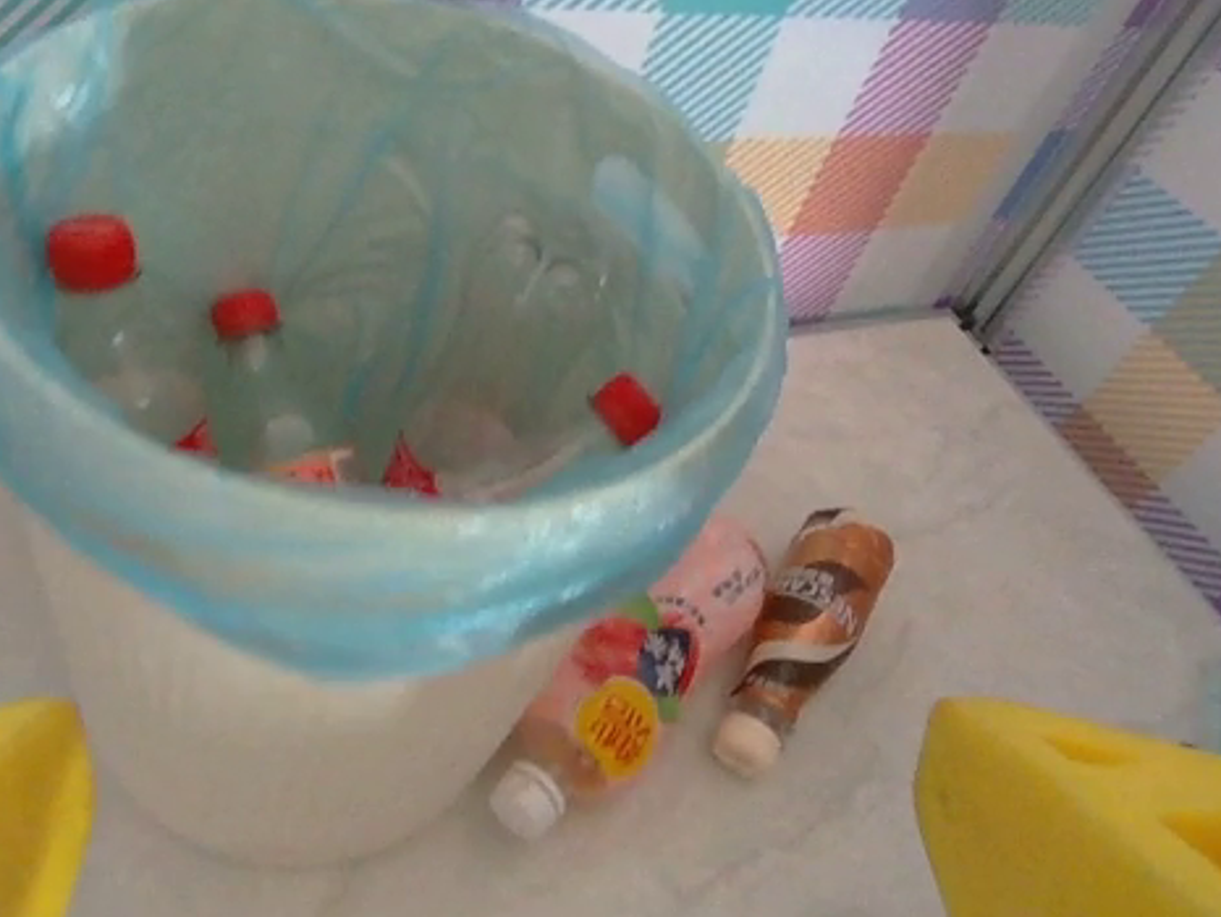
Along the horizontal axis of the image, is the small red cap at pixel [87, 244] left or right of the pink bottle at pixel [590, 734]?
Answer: left
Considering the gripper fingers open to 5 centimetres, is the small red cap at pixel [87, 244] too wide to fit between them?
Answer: no
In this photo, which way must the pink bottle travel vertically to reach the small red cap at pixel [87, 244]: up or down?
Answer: up
